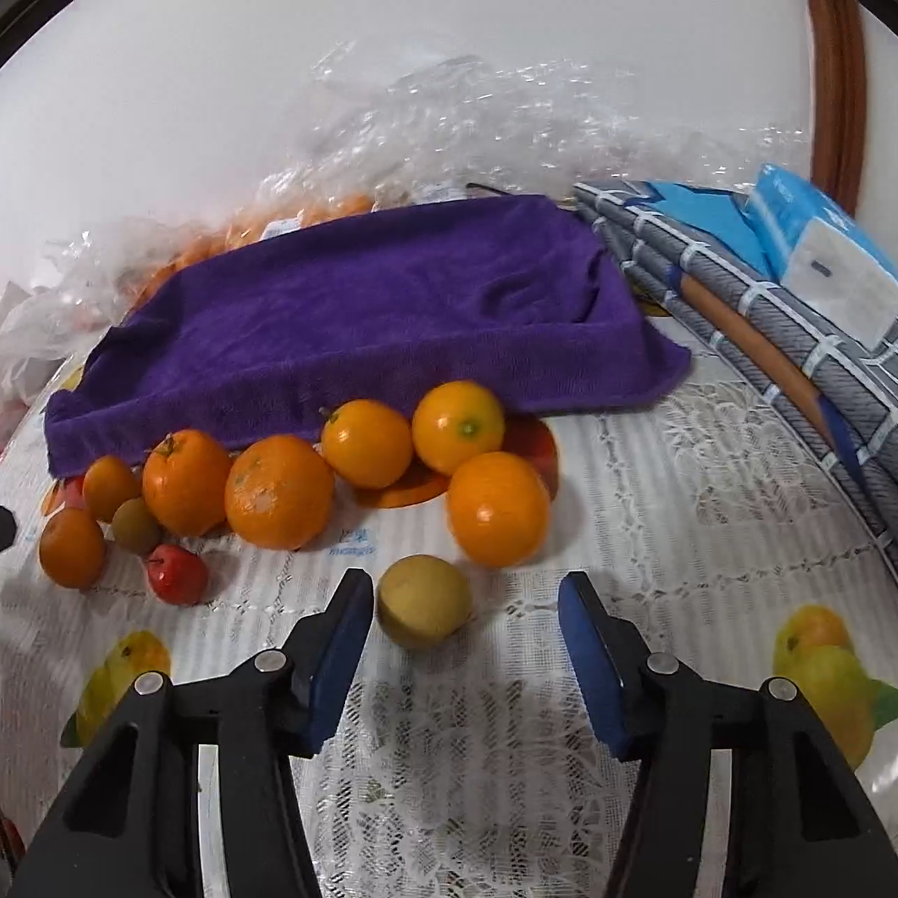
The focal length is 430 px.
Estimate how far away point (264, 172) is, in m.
0.359
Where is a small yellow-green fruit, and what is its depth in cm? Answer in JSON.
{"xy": [425, 600], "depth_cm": 11.3}
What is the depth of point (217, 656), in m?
0.121
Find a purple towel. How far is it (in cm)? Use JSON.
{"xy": [359, 319], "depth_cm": 23.6}
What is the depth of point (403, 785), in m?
0.093
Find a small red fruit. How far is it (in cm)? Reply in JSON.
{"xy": [177, 574], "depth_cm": 12.4}
